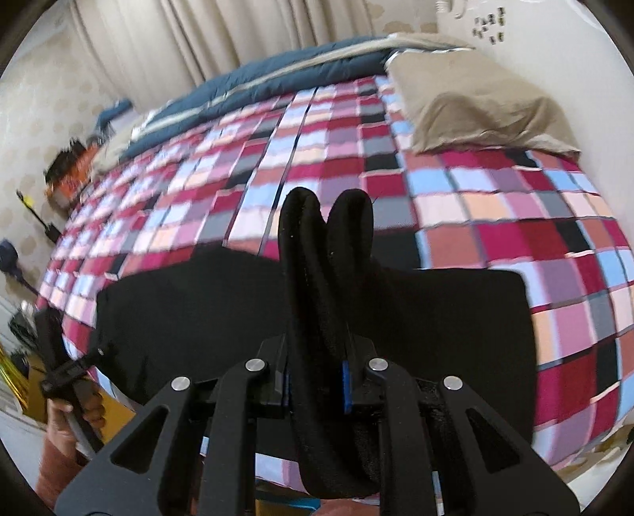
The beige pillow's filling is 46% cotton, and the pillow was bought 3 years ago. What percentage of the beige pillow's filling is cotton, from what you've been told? 46% cotton
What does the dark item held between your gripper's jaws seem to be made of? Soft black fabric
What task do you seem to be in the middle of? I seem to be folding a black garment on a bed.
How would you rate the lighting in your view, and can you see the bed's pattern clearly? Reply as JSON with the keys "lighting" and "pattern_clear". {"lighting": "bright enough", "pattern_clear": true}
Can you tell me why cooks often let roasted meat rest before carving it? Resting helps the meat hold on to more of its juices when it is cut.
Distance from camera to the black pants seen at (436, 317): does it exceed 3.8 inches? Yep.
